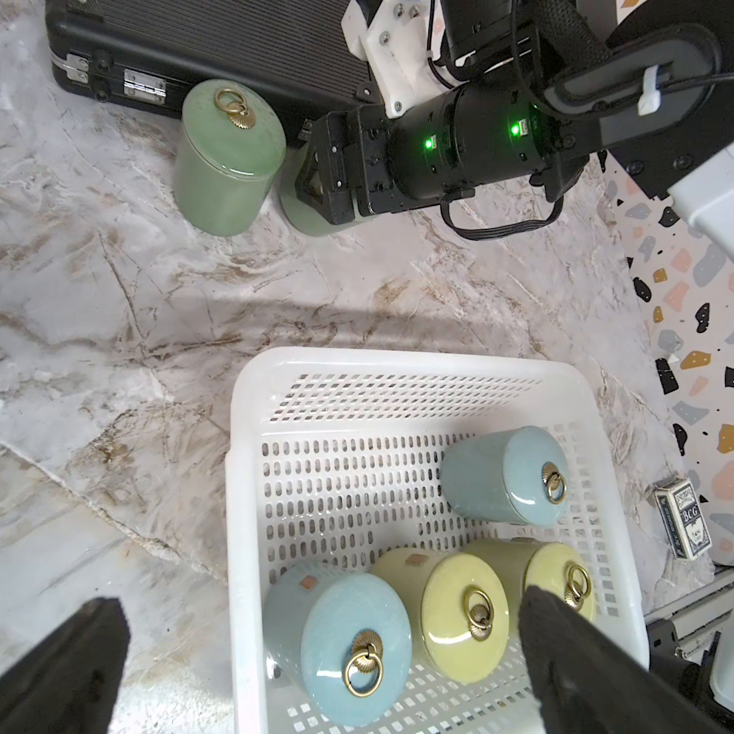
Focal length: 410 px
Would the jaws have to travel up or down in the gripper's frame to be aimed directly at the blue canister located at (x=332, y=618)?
down
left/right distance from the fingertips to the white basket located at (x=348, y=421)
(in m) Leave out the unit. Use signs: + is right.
+0.023
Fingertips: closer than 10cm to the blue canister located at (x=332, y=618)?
No.
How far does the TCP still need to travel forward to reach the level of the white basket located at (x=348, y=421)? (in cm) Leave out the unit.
25.7
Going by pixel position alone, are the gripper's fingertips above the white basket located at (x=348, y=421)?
No.
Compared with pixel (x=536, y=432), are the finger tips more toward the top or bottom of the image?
Bottom.
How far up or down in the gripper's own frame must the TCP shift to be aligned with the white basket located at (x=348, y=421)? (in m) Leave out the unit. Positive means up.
-0.112
